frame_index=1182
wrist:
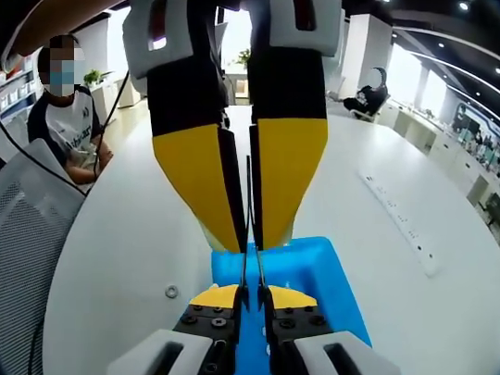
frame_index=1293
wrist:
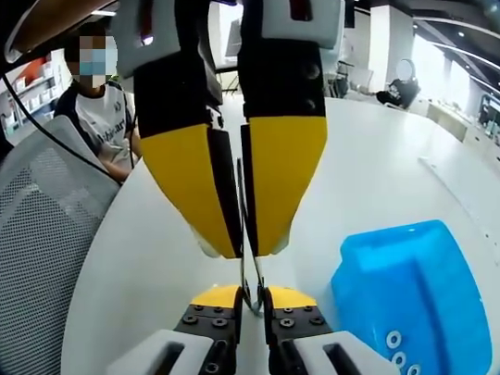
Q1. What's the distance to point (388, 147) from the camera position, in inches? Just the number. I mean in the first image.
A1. 23.6

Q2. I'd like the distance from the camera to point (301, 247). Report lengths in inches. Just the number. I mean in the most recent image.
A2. 6.7

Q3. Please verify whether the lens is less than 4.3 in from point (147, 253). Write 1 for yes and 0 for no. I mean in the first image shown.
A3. 0

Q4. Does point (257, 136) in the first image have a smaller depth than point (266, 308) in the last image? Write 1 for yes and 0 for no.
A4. 1

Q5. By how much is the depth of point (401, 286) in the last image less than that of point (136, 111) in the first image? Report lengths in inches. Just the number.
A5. 115.9

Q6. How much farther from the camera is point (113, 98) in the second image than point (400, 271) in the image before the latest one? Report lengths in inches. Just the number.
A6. 15.6

